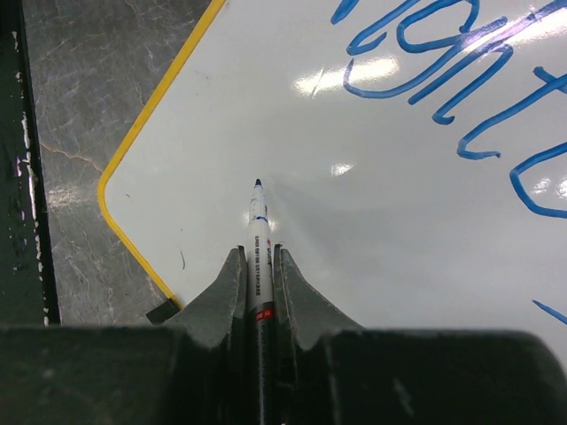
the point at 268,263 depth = 12.0 centimeters.
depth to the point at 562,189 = 15.7 centimeters.
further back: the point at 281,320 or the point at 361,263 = The point at 361,263.
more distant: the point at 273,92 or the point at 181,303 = The point at 181,303.
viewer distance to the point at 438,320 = 19.3 centimeters.
